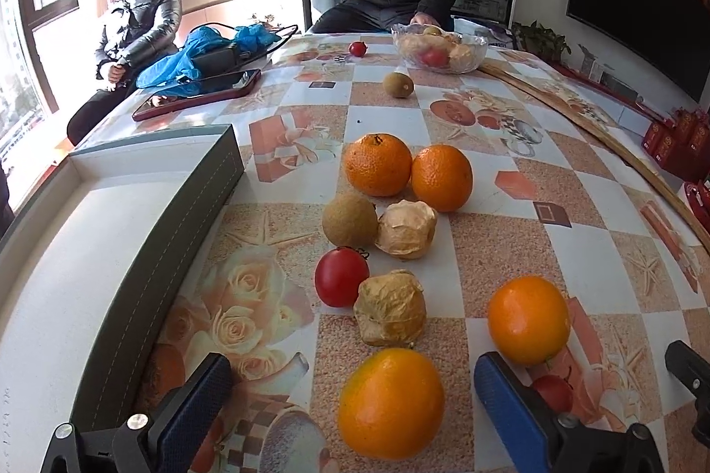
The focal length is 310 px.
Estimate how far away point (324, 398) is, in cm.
10.8
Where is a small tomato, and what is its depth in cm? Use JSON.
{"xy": [357, 49], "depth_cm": 32.4}
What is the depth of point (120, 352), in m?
0.092
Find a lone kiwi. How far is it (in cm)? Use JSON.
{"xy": [398, 84], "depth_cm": 23.3}
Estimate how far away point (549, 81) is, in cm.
32.6
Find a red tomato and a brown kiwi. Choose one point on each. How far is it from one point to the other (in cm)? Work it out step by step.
Red tomato: at (341, 277), depth ≈ 11.6 cm
Brown kiwi: at (350, 220), depth ≈ 13.3 cm
Difference in the image plane ≈ 2.5 cm
Depth difference = 13.3 - 11.6 = 1.7 cm
Total distance = sqrt(difference in the image plane^2 + depth difference^2) = sqrt(2.5^2 + 1.7^2) = 3.0 cm
